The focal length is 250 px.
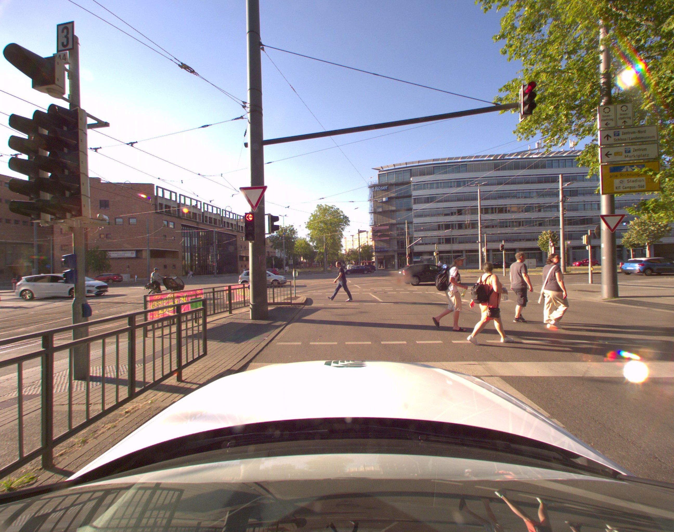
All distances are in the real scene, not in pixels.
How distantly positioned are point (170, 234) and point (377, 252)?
161 feet

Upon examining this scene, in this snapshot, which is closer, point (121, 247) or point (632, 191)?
point (632, 191)

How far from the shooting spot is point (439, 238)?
2344 inches

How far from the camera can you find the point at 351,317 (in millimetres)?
7576

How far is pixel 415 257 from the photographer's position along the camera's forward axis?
62.2 m

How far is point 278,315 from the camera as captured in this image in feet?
26.2

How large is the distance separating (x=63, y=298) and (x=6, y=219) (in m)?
57.8

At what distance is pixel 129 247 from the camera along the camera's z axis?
5250cm

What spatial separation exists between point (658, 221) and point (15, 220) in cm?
8900

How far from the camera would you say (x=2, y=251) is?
54.0 meters

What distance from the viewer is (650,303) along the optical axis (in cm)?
884

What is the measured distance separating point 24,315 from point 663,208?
2689cm

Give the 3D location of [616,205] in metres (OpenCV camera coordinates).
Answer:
(62.09, -13.25, 56.88)

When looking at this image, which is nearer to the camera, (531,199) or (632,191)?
(632,191)

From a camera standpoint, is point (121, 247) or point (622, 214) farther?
point (121, 247)

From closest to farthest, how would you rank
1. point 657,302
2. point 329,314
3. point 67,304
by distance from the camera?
point 329,314 → point 657,302 → point 67,304

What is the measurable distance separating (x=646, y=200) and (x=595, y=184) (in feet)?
6.85

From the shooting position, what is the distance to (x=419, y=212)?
59.9 m

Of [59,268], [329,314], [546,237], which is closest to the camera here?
[329,314]

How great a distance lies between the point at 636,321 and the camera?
649cm

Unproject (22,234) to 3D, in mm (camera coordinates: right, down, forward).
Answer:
(-65320, -6053, 51648)

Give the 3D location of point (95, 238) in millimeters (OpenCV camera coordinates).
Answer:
(-50469, -5204, 51594)

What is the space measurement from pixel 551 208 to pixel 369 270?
4632 cm
